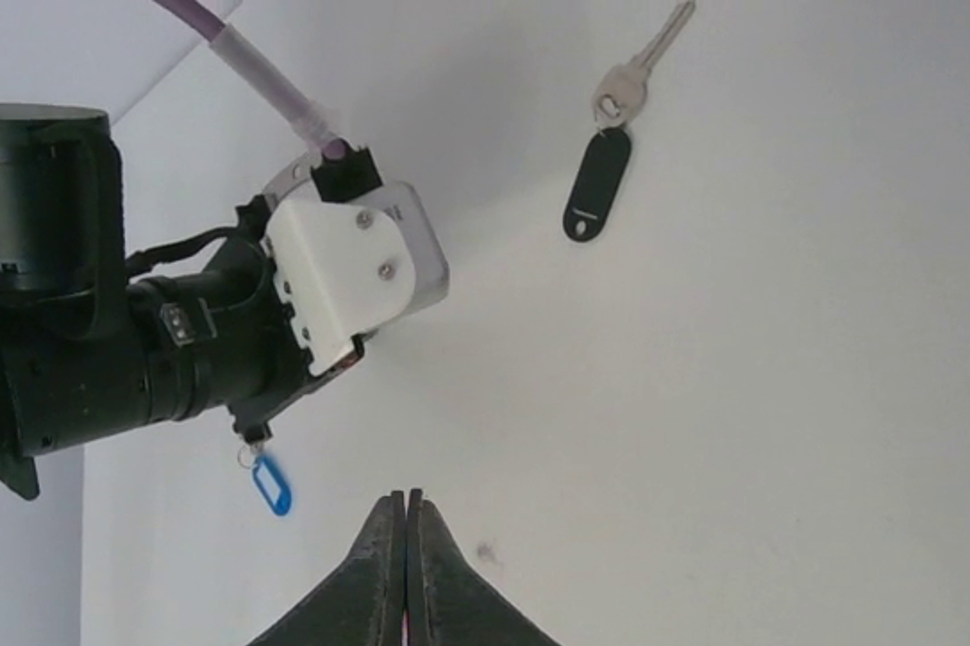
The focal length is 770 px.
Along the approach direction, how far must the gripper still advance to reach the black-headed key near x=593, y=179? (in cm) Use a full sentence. The axial distance from the jaws to the black-headed key near x=593, y=179 is 20.9 centimeters.
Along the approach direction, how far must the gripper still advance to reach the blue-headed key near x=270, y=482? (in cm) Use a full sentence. The axial distance from the jaws to the blue-headed key near x=270, y=482 is 20.8 centimeters.
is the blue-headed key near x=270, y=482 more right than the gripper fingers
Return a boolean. False
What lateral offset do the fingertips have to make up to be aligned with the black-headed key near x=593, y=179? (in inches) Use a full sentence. With respect to the gripper tips, the lateral displacement of the black-headed key near x=593, y=179 is 3.1 inches to the right.
